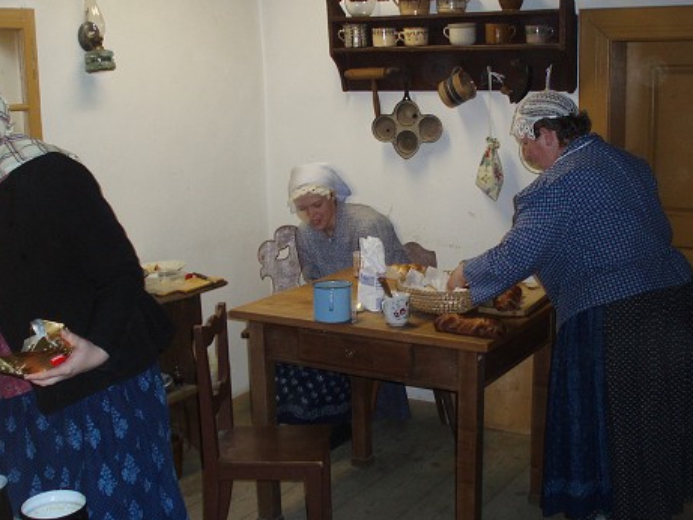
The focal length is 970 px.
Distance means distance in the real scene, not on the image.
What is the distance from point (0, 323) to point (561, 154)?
6.11ft

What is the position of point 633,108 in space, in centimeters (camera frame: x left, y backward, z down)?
(-121, -406, -64)

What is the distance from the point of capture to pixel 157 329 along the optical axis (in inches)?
73.0

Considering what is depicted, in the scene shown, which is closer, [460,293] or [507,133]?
[460,293]

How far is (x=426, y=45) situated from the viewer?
4172 millimetres

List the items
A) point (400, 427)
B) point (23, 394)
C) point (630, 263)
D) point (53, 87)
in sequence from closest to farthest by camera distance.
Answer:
point (23, 394) → point (630, 263) → point (53, 87) → point (400, 427)

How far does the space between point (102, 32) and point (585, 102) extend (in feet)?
6.45

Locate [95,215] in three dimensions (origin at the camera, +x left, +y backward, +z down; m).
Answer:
(0.45, -1.74, -0.08)

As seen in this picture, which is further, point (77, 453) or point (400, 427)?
point (400, 427)

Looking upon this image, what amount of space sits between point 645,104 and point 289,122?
1.72 m

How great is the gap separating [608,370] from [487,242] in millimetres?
1529

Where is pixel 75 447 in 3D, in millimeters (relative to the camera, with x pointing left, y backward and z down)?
(512, -1834, 354)

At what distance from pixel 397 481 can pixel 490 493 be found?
377mm

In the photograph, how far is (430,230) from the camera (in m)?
4.50

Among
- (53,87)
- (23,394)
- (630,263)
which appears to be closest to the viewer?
(23,394)

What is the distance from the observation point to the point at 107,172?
3.98 m

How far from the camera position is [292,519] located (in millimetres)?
3508

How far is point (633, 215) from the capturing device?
9.14ft

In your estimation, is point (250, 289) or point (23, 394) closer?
point (23, 394)

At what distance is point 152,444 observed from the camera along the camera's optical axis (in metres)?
1.93

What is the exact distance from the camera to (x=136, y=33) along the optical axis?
13.3 ft

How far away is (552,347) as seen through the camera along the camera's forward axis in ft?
10.8

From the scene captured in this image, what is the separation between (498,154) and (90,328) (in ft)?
9.22
